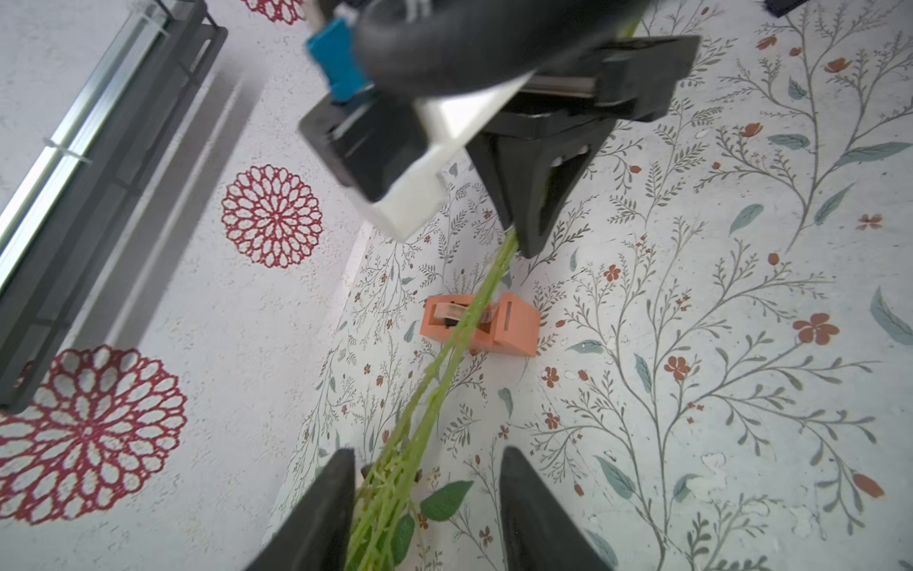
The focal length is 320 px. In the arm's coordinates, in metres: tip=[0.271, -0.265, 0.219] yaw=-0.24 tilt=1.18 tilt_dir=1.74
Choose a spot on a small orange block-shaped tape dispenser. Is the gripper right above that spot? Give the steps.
Small orange block-shaped tape dispenser: at (509, 326)
Where the gripper would land: (641, 479)
Offset right in the picture ≈ -0.061 m
Offset up in the picture ≈ 0.114 m
Picture right, in the arm's axes = (cos(yaw), sin(yaw)) = (cos(-0.24), sin(-0.24)) = (0.971, -0.238)
Picture up, in the arm's axes = (-sin(yaw), cos(yaw)) = (0.238, 0.971)
Move = offset right × picture right + offset up × picture up = -0.061 × (0.971, -0.238) + 0.114 × (0.238, 0.971) = (-0.032, 0.125) m
Goal = tip + move = (0.271, -0.265) + (-0.032, 0.125) = (0.239, -0.140) m
Length of the move = √((-0.032)² + 0.125²) = 0.129 m
Lined up (within 0.02 m)? 0.129 ≥ 0.02, so no
